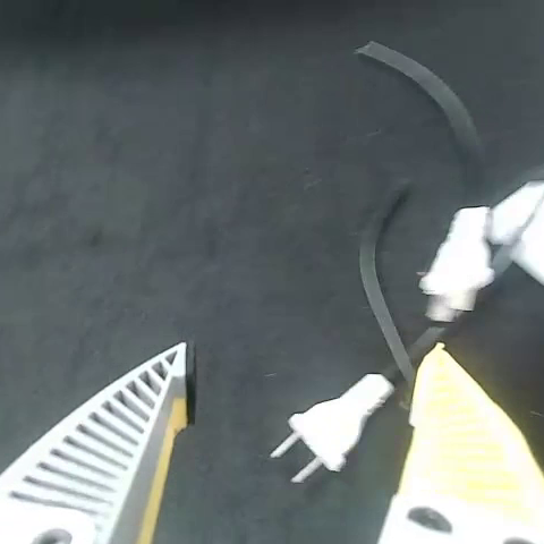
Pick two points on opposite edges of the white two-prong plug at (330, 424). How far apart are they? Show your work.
Physical span ~ 2.2 cm
Endpoints: (309, 410), (357, 441)
Span in the image = sqrt((357 - 309)**2 + (441 - 410)**2) = 57 px
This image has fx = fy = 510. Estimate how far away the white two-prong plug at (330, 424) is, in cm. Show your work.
Depth = focal length * physical span / span in the image = 510 * 2.2 / 57 = 19.7 cm
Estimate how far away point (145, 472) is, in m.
0.09
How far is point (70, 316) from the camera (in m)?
0.26
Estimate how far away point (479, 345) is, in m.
0.21
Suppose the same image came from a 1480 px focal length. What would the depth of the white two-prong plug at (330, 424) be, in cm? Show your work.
Depth = focal length * physical span / span in the image = 1480 * 2.2 / 57 = 57.1 cm
